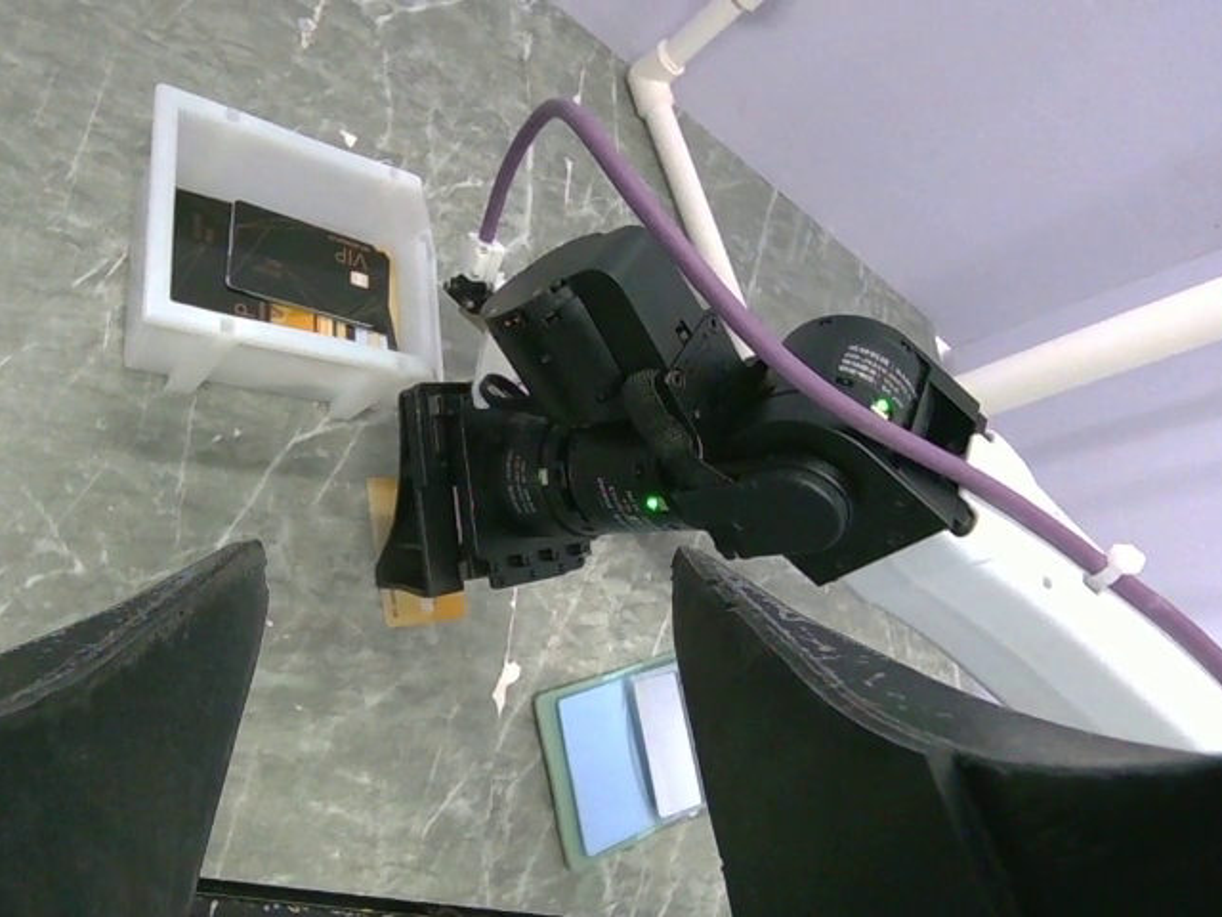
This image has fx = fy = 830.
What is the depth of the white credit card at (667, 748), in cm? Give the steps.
True size ≈ 9.0 cm
Edges: (652, 673), (681, 813)
Size in the image = √((681 − 652)² + (813 − 673)²) = 143 px
Distance = focal length × true size / size in the image = 830 × 9.0 / 143 = 52.2 cm
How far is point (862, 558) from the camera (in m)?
0.273
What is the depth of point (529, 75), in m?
0.670
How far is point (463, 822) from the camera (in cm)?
45.3
